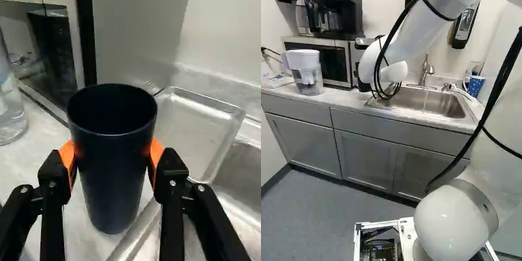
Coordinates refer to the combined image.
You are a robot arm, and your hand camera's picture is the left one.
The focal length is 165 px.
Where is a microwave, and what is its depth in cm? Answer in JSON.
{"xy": [134, 32], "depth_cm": 32.6}
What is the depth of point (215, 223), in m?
0.09
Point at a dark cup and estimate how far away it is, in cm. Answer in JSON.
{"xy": [115, 178], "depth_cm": 13.1}
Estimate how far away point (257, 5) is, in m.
0.40
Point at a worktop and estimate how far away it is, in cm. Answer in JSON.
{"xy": [43, 128], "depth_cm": 44.7}
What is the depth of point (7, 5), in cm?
35.6
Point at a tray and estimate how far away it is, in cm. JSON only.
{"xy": [196, 128], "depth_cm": 45.5}
